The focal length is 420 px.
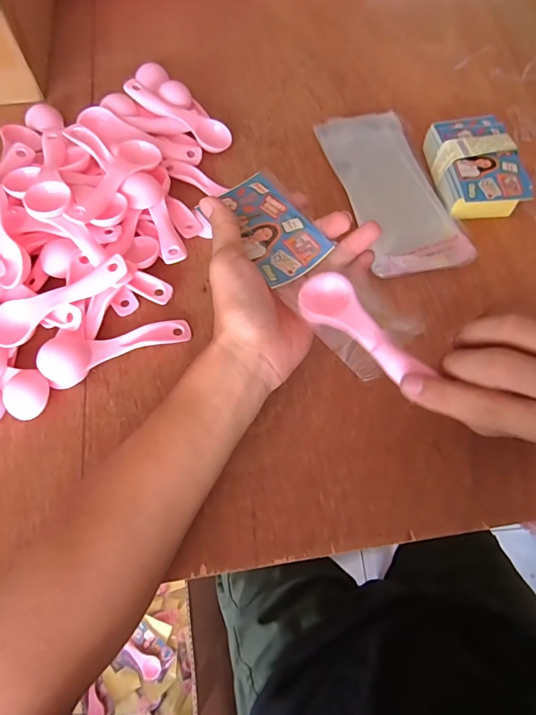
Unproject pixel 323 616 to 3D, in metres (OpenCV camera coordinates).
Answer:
(0.062, 0.292, 0.477)

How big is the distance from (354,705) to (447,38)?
743 mm

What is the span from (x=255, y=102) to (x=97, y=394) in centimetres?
36.8

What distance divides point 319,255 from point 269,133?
0.731ft

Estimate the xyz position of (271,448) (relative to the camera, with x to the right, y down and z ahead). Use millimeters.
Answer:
(3, 68, 314)

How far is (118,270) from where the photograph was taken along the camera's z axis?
0.331 metres

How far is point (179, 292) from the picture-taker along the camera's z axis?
36.7 cm

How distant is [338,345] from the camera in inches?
10.88

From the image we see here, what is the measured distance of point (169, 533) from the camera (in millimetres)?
248

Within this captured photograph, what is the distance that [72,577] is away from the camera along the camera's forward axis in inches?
8.65

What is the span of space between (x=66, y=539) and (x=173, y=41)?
582 millimetres

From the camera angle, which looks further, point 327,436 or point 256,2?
point 256,2

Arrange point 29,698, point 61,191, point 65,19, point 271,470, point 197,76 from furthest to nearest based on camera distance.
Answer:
point 65,19 → point 197,76 → point 61,191 → point 271,470 → point 29,698

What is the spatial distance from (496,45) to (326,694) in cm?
75.7

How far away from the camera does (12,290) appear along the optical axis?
1.149 ft

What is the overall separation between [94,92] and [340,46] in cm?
30.2

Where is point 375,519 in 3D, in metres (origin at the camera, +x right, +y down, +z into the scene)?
(0.074, 0.112, 0.293)

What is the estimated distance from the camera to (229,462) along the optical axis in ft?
1.021

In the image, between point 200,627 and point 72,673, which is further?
point 200,627

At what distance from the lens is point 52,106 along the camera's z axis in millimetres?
474

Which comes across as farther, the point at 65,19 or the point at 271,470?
the point at 65,19

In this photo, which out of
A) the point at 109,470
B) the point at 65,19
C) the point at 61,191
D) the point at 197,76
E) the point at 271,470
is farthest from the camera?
the point at 65,19

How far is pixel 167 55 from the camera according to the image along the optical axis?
1.689 ft
